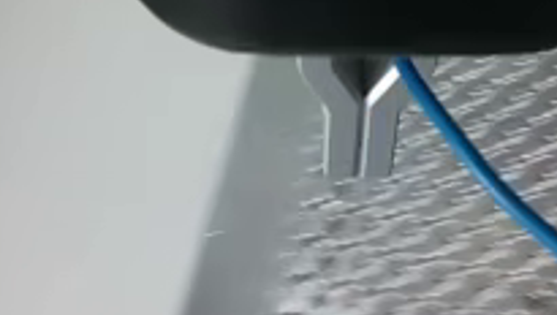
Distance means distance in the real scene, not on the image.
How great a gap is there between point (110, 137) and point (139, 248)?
75 millimetres

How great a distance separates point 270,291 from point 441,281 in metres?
0.086

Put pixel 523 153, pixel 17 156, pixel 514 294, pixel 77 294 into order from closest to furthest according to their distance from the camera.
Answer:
pixel 514 294
pixel 523 153
pixel 77 294
pixel 17 156

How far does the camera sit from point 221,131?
1.531ft

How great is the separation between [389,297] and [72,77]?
9.76 inches

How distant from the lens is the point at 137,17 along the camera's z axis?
0.523 meters

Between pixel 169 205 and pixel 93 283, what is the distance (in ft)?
0.191

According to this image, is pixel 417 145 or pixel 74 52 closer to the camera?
pixel 417 145

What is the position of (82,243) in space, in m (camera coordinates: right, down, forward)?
(-0.109, 0.048, 0.466)

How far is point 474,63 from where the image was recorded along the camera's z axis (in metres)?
0.433

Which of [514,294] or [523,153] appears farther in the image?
[523,153]

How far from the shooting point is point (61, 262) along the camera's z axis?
46.6cm

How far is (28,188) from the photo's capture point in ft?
1.615

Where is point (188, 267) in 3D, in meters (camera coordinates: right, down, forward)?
(-0.047, 0.058, 0.439)

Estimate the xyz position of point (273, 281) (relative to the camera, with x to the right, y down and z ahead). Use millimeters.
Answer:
(-3, 62, 420)

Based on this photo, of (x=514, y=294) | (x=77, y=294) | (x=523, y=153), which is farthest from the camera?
(x=77, y=294)

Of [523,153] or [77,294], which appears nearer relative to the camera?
[523,153]

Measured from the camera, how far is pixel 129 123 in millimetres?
488

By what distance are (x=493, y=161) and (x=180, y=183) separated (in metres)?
0.170

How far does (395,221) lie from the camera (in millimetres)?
412

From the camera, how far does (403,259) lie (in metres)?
0.403

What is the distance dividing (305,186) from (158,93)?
116 millimetres

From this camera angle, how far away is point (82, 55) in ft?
1.723
